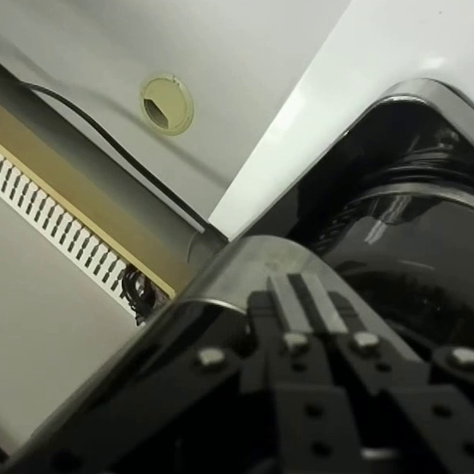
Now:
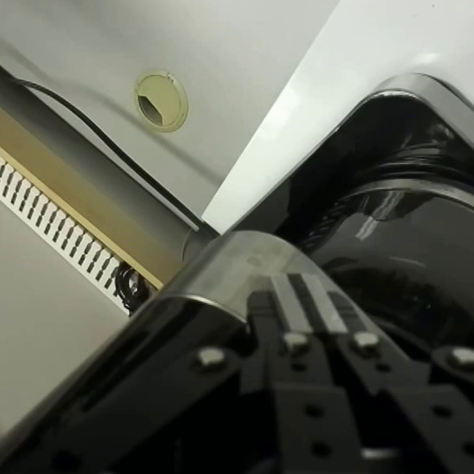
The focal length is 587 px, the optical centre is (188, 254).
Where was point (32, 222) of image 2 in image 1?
[38, 224]
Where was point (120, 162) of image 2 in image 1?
[126, 164]
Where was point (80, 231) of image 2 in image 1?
[87, 234]
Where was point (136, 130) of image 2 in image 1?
[142, 132]
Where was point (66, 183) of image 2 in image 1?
[73, 186]
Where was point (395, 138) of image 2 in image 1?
[403, 142]
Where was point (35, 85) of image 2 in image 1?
[41, 88]
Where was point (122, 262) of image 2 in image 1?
[128, 264]
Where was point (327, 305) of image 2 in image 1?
on the gripper
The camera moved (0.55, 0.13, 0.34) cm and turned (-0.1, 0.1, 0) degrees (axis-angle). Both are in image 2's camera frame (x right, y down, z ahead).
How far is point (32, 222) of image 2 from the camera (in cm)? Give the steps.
In image 1: (38, 224)
Lens distortion: small
Without the rotation = (38, 224) rotated by (0.1, -0.1, 0) degrees = (37, 223)
Disparity in x = 37 - 32 = 5 px, too small to triangulate
Depth by eye: about 66.4 cm
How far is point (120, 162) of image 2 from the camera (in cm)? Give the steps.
In image 1: (126, 164)
Lens distortion: small
Without the rotation = (126, 164) rotated by (0.1, -0.1, 0) degrees = (125, 163)
Disparity in x = 125 - 120 = 5 px, too small to triangulate
Depth by eye: about 73.0 cm
